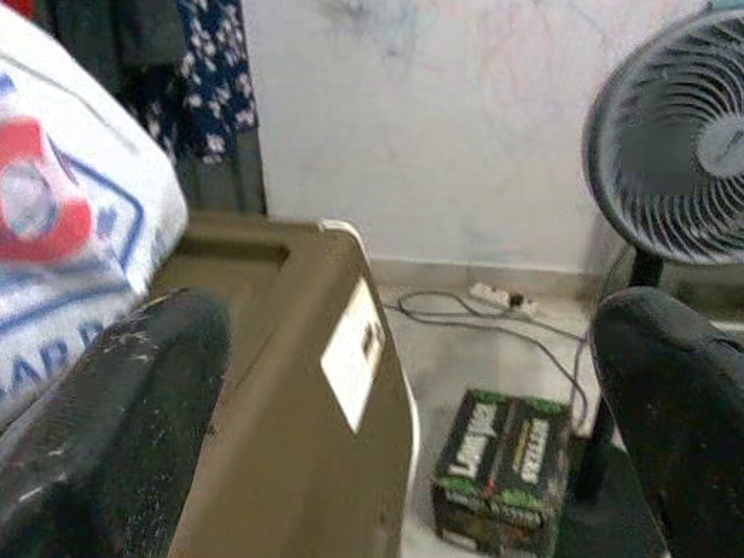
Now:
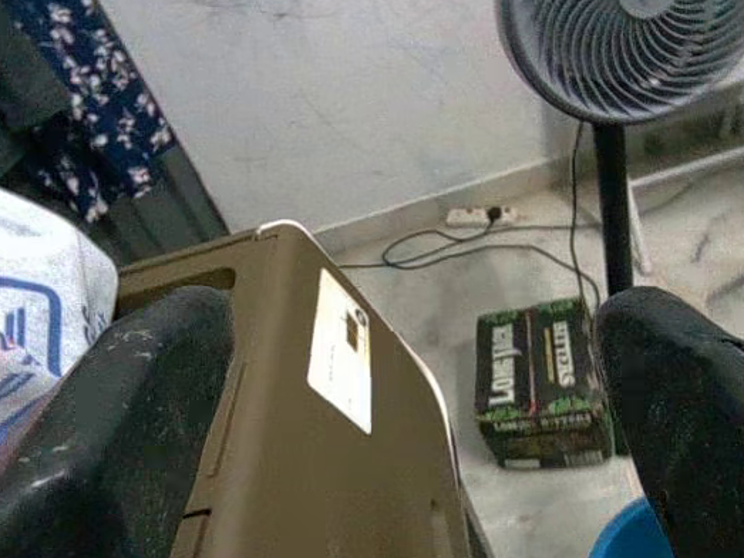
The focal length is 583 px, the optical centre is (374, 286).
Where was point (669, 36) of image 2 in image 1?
[731, 198]
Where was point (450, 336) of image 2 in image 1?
[435, 396]
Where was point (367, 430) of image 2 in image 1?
[354, 430]
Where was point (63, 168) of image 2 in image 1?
[151, 111]
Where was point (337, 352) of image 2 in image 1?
[352, 352]
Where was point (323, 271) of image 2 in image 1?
[363, 282]
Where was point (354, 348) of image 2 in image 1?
[366, 356]
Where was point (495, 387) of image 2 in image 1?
[460, 457]
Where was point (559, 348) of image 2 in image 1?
[533, 444]
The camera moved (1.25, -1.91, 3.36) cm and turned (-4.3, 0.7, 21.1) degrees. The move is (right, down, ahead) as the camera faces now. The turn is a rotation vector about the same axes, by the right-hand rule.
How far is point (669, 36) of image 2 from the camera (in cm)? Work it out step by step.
Same point in image 1: (731, 198)
Lens distortion: small
With the camera's turn undone = (731, 198) rotated by (4.3, -0.7, -21.1) degrees = (665, 30)
Disparity in y = 30 − 36 = -6 px, too small to triangulate
Estimated depth ≈ 55.6 cm
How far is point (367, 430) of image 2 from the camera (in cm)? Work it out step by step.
Same point in image 1: (354, 430)
Lens distortion: small
With the camera's turn undone = (354, 430) rotated by (4.3, -0.7, -21.1) degrees = (392, 384)
Disparity in y = 384 − 430 = -46 px
Pixels from centre = 384 − 286 = 98 px
Depth = (focal length × move down − pixels from centre × move ahead) ÷ disparity = (583 × (-1.91) − 98 × 3.36) ÷ (-46) = (-1113.53 − 329.28) ÷ (-46) = -1442.81 ÷ (-46) = 31.4 cm
